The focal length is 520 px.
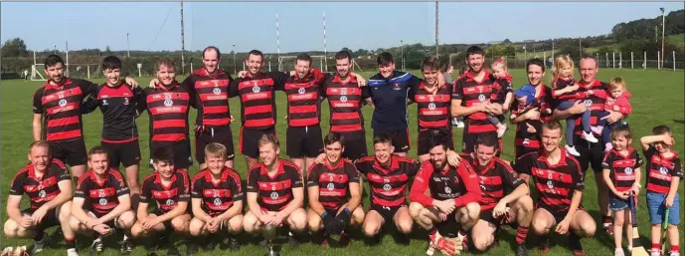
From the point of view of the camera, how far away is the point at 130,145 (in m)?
5.91

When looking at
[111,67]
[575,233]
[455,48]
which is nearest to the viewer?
[575,233]

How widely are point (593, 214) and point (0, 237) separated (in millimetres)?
6465

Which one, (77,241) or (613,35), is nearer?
(77,241)

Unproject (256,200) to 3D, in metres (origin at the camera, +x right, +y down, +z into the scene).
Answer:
(-0.85, 0.72, 5.18)

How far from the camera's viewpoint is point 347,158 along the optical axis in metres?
6.09

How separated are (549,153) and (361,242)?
204 cm

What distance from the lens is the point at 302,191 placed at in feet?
17.0

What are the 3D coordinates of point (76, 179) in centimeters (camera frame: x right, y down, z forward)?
(-328, 64, 639)

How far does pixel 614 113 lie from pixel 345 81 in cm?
290

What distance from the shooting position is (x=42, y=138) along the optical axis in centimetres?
598

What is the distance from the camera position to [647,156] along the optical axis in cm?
471

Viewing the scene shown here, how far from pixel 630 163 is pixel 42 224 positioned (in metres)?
5.67

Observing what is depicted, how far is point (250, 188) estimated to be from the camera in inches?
202

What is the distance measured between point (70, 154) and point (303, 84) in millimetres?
2774

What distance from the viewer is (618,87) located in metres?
5.30

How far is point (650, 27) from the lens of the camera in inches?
1566

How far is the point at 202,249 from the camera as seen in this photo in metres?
5.17

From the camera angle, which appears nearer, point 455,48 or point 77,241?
point 77,241

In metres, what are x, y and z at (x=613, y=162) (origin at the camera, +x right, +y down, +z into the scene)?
(2.48, 0.32, 4.75)

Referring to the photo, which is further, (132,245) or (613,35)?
(613,35)

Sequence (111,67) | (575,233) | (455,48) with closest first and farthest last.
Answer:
(575,233)
(111,67)
(455,48)

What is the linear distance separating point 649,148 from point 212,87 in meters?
4.56
